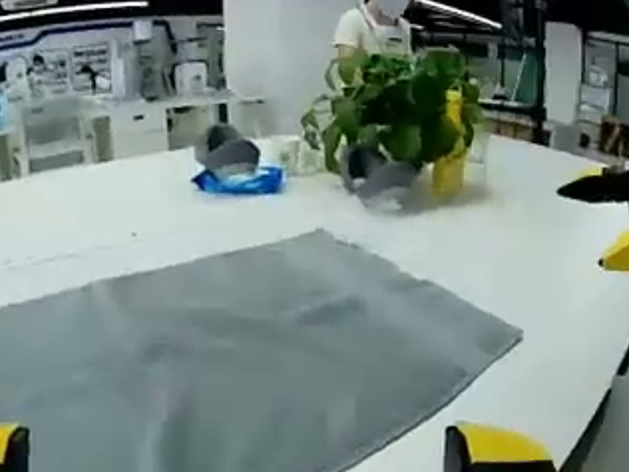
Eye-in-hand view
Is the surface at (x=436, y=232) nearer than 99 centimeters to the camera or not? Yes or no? yes
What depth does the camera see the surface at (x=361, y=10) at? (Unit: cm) 166.2 centimeters
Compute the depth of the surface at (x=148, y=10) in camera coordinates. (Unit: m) 5.334 meters
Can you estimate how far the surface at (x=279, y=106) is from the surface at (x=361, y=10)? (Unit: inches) 71.2 inches
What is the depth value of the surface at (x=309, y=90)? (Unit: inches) 135.6 inches
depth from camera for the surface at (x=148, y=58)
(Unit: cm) 329.4 centimeters
